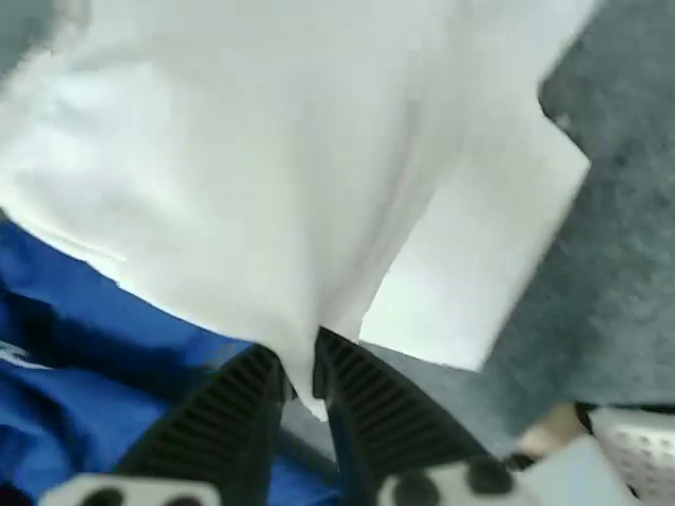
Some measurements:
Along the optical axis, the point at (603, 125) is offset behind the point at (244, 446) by 10.8 centimetres.
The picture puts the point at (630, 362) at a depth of 22.6 centimetres.
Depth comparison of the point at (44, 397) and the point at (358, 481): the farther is the point at (44, 397).
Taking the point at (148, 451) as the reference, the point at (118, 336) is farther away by 12.6 centimetres.
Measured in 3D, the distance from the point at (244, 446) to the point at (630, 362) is 21.0 centimetres.
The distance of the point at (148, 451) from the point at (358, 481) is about 3.7 centimetres.
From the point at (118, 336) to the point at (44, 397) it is 3.6 centimetres.
